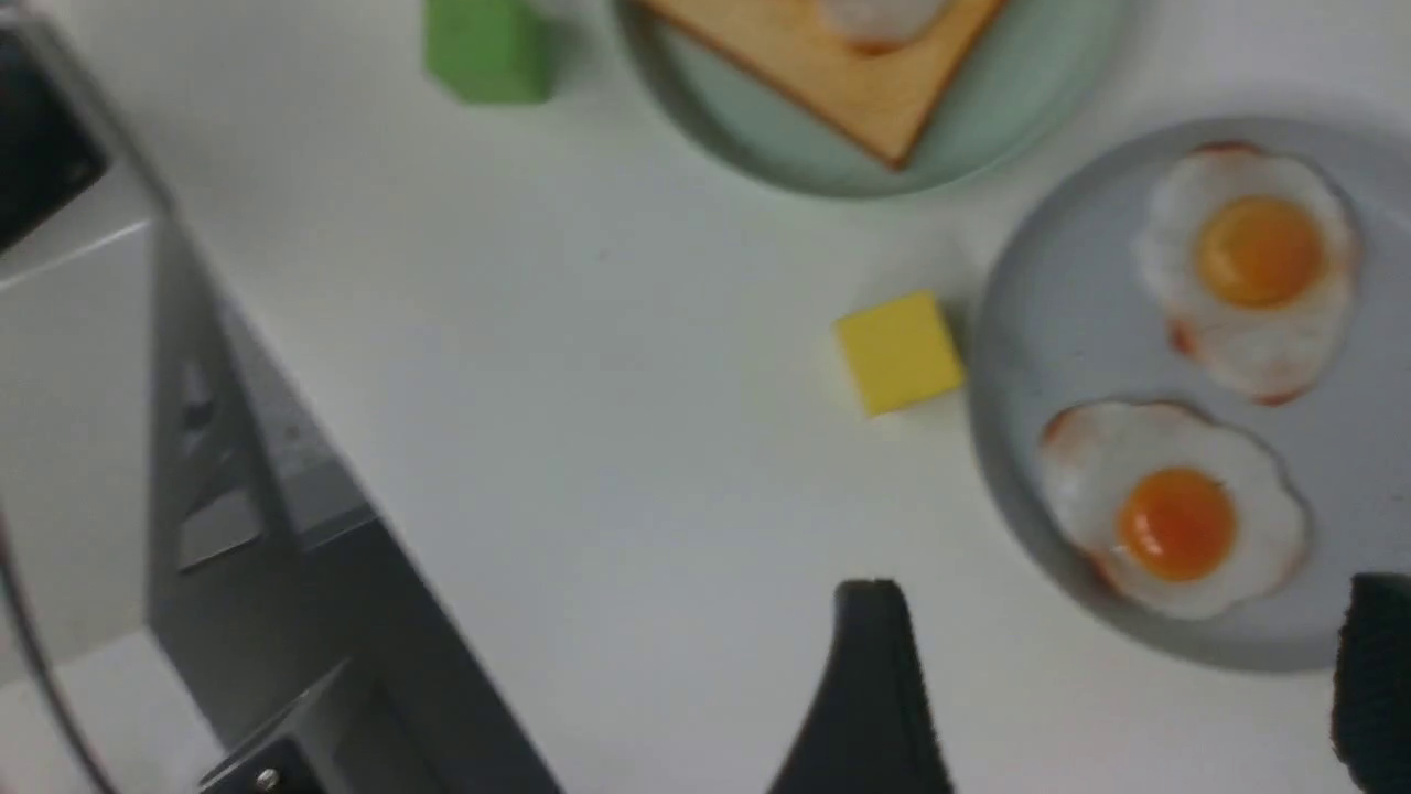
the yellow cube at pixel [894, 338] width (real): 3.4 cm
